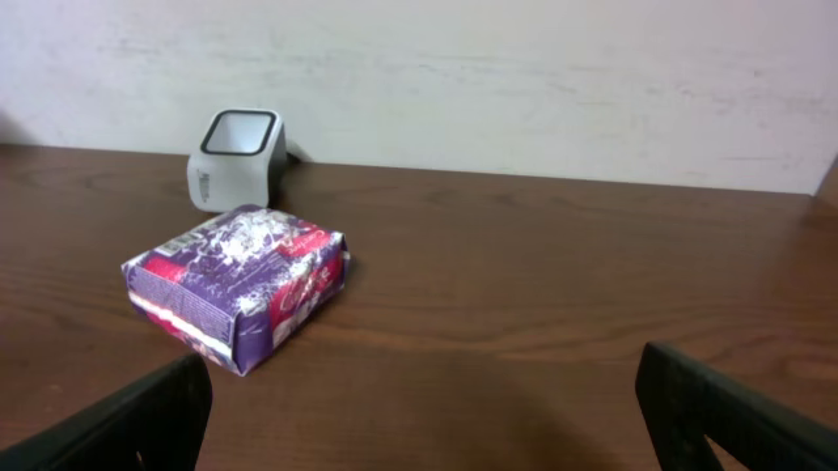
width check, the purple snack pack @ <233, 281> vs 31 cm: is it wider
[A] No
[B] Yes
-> A
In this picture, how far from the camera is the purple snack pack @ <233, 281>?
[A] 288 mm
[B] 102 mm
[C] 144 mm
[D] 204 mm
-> A
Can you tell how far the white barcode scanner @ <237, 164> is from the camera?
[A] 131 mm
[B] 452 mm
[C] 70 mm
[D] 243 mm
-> B
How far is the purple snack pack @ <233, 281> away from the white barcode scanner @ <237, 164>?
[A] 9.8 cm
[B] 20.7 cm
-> B
